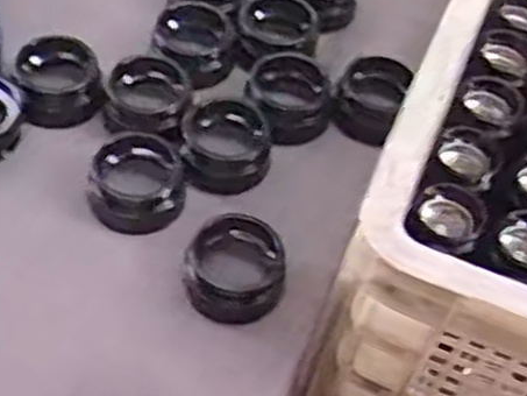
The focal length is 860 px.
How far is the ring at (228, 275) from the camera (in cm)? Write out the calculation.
Edges: (235, 213), (236, 325)
True size ≈ 7.3 cm
Size in pixels = √((236 - 235)² + (325 - 213)²) = 112 px
Depth = focal length · true size / size in pixels = 860 · 7.3 / 112 = 56.1 cm
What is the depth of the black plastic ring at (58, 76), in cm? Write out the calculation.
Edges: (58, 35), (58, 128)
True size ≈ 7.0 cm
Size in pixels = 128 - 35 = 93 px
Depth = focal length · true size / size in pixels = 860 · 7.0 / 93 = 64.7 cm
